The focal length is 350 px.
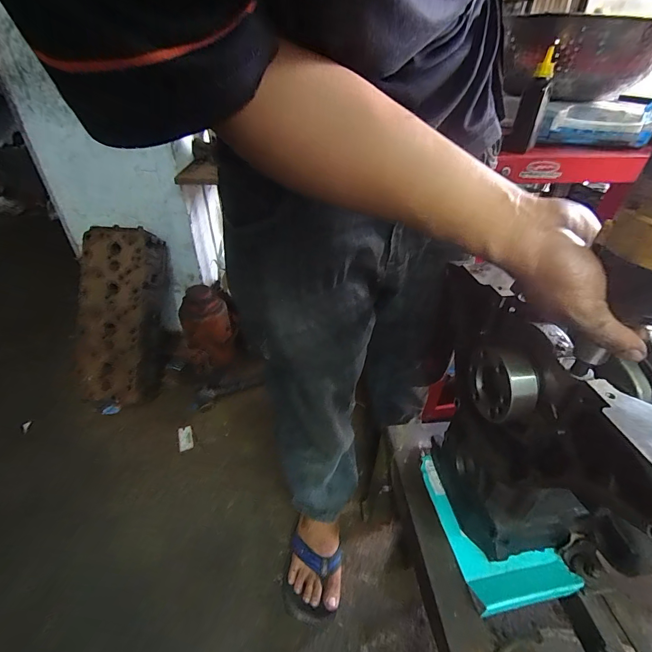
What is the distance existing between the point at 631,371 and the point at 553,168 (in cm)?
40.0

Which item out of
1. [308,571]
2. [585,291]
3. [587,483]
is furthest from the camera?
[308,571]

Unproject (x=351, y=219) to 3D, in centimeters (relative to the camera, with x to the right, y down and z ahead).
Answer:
(2.7, -11.3, 38.3)

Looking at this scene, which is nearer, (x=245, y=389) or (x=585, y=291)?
(x=585, y=291)

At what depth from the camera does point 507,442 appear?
379 mm

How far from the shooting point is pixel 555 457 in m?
0.312

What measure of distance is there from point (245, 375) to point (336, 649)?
26.87 inches

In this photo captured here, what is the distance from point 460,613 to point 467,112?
1.900ft

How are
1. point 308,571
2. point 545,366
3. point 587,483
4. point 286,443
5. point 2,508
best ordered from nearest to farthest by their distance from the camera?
point 587,483 → point 545,366 → point 286,443 → point 308,571 → point 2,508

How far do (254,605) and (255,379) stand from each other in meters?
0.558

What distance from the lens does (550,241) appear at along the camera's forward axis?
0.814 feet

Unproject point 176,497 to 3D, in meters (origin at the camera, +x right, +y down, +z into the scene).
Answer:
(-0.358, 0.412, 0.827)

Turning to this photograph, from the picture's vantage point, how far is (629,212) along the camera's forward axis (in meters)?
0.225

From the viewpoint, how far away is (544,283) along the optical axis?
0.248 meters

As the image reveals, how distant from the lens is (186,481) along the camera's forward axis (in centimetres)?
85.9

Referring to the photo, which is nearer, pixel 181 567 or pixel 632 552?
pixel 632 552

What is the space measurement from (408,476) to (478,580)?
0.506 ft

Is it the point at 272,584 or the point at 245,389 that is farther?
the point at 245,389

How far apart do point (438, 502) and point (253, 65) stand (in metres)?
0.558

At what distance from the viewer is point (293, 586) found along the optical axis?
66.8 centimetres

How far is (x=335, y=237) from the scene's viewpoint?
1.261 feet

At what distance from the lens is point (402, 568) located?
708mm

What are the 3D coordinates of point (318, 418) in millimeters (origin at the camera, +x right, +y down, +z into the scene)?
(-11, 131, 489)
